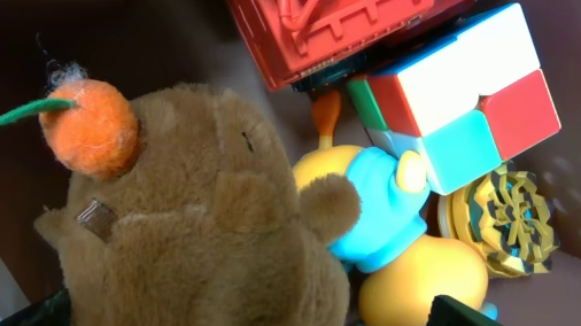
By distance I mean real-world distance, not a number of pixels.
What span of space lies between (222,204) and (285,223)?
18mm

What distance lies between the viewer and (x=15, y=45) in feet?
0.42

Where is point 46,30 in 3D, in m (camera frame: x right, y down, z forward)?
(-0.091, -0.049, 0.131)

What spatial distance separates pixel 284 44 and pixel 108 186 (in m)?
0.06

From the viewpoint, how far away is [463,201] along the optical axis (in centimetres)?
16.3

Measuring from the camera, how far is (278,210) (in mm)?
90

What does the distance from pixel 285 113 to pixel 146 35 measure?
70mm

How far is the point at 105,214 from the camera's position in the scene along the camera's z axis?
0.262ft

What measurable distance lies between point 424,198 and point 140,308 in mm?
105

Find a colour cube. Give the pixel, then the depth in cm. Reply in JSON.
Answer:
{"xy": [465, 94], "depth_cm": 13.3}

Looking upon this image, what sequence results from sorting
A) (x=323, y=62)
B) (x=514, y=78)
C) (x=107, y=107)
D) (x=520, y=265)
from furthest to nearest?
(x=520, y=265)
(x=514, y=78)
(x=323, y=62)
(x=107, y=107)

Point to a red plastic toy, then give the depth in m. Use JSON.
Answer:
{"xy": [325, 14], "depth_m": 0.103}

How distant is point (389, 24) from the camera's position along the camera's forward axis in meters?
0.11

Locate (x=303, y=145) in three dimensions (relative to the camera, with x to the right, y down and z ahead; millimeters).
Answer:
(6, -8, 177)

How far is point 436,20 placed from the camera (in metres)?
0.14

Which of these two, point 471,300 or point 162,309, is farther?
point 471,300

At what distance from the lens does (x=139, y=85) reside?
16.0cm

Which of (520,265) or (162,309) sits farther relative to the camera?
(520,265)

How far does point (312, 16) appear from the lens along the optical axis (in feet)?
0.33

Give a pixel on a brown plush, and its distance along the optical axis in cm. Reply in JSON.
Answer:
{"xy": [207, 253], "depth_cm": 8.0}
